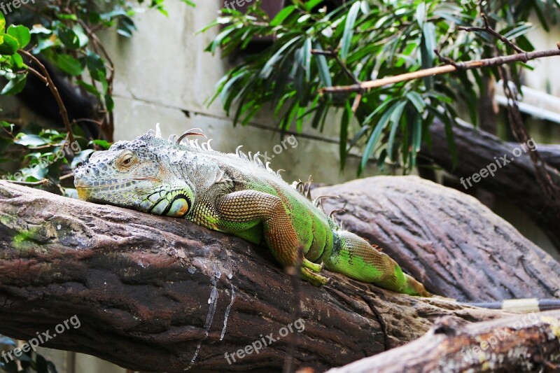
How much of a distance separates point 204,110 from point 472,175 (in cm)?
440

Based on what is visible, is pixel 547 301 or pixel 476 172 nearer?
pixel 547 301

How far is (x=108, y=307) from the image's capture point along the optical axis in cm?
261

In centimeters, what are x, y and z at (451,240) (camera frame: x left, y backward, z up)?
(-175, -580, -55)

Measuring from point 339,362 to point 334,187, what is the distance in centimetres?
325

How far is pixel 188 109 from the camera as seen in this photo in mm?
7828

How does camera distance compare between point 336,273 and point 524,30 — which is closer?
point 336,273

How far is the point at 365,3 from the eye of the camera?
6684 millimetres

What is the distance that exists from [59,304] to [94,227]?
38 centimetres

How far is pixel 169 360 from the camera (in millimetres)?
2926

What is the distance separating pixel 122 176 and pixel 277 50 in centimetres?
444

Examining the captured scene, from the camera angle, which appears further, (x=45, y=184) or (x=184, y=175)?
(x=45, y=184)

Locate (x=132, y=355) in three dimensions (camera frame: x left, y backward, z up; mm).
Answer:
(735, -2830, -845)

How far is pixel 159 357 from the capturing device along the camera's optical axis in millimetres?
2895

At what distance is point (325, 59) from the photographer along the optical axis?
661 centimetres

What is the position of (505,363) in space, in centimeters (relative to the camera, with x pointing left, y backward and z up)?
(-80, -201, -63)

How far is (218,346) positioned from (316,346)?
0.70m

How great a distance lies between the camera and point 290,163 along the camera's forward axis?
8992mm

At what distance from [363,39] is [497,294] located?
3613 mm

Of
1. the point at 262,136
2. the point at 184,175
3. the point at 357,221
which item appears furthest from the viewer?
the point at 262,136

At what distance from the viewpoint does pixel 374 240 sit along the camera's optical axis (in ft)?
18.7

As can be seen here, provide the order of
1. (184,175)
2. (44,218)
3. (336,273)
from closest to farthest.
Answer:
(44,218), (184,175), (336,273)

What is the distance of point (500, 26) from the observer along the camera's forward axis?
11383 millimetres
